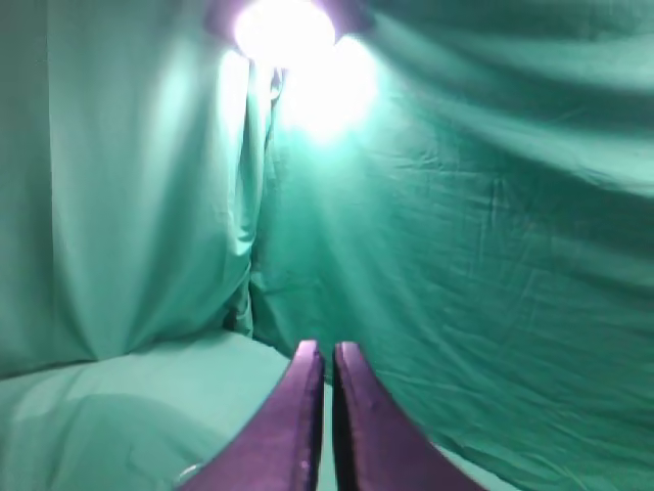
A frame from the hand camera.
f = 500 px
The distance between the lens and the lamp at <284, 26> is 85.8 cm.
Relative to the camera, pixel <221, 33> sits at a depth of 89.1 cm.
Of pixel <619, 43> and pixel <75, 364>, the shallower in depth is pixel <619, 43>.
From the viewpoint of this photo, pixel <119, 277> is 90.5 cm away.
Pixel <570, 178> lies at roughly 64.3 cm from the camera.
